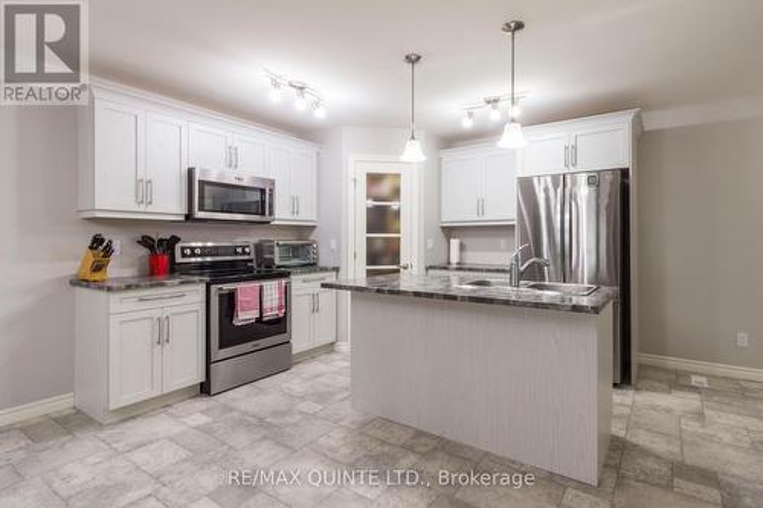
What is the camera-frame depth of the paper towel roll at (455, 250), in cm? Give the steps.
Edge pixels: (455, 238), (455, 265)
True size across the view ≈ 34.2 cm
Size in pixels = 265 − 238 = 27 px
Focal length ≈ 400 px
Distance = focal length × true size ÷ size in pixels = 400 × 34.2 ÷ 27 = 506.7 cm
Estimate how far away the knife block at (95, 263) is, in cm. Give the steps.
Edge pixels: (95, 250), (90, 281)
True size across the view ≈ 23.7 cm
Size in pixels = √((95 − 90)² + (281 − 250)²) = 31 px
Distance = focal length × true size ÷ size in pixels = 400 × 23.7 ÷ 31 = 305.8 cm
